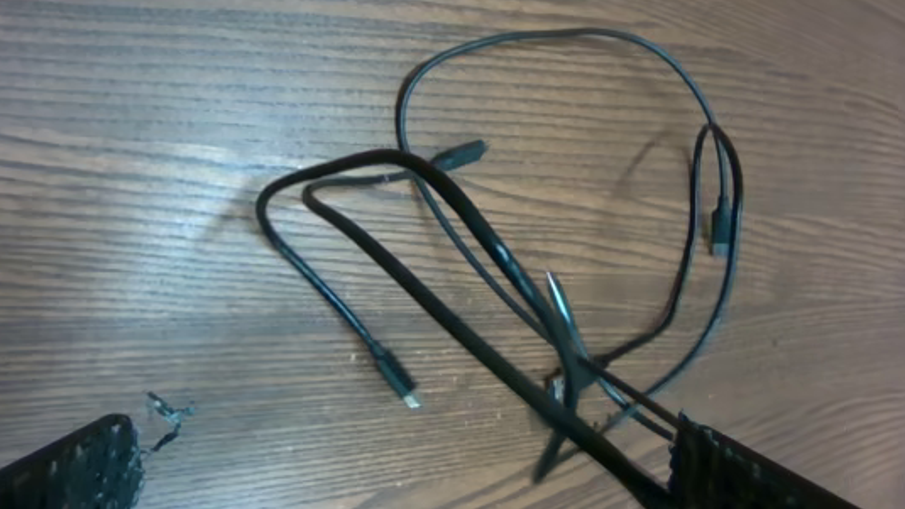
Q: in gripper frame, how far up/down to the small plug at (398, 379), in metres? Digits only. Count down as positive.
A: 0.108
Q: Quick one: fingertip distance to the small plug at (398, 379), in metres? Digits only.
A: 0.186
